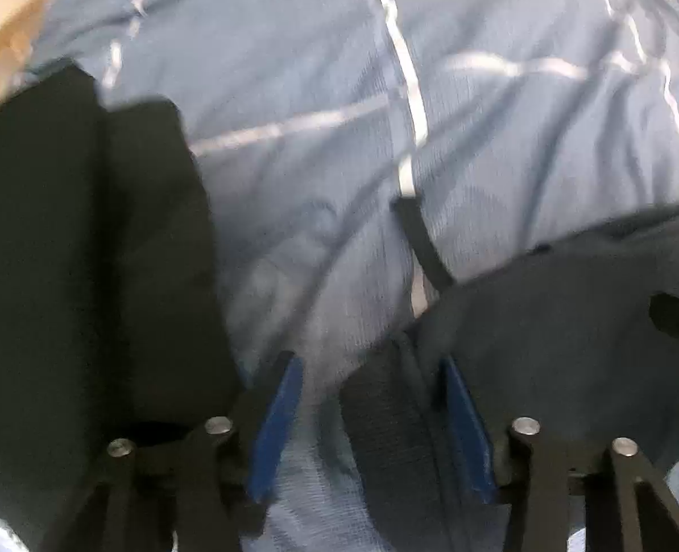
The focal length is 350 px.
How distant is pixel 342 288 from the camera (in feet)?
0.584

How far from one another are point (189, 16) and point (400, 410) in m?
0.458

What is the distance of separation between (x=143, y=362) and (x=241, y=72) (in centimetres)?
23.8

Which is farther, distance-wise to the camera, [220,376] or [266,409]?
[220,376]

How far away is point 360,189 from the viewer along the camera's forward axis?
0.633 ft

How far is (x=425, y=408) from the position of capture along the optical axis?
107 millimetres

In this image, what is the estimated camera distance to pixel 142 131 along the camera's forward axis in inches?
4.94

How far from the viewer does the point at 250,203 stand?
0.203 m

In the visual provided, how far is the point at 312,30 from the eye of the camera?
0.243m

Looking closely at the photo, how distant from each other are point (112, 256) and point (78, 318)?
1.21 inches

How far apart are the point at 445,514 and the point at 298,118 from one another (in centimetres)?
23.4

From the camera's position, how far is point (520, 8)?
221mm

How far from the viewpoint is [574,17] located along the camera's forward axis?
0.225 metres

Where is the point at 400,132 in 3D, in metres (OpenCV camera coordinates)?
(0.035, -0.086, 0.195)

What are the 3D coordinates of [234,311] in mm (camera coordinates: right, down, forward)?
(-57, 19, 183)

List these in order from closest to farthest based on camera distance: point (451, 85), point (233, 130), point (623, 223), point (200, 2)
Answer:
point (623, 223), point (451, 85), point (233, 130), point (200, 2)

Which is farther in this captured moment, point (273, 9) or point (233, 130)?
point (273, 9)

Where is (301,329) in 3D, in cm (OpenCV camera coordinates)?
(-1.9, 2.6, 16.9)

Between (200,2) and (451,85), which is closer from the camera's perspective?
(451,85)

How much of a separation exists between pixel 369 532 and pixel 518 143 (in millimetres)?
243

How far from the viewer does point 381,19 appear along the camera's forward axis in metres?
0.231

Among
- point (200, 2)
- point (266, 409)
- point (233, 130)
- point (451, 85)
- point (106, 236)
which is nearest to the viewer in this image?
point (266, 409)

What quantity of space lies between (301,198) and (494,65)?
0.175m
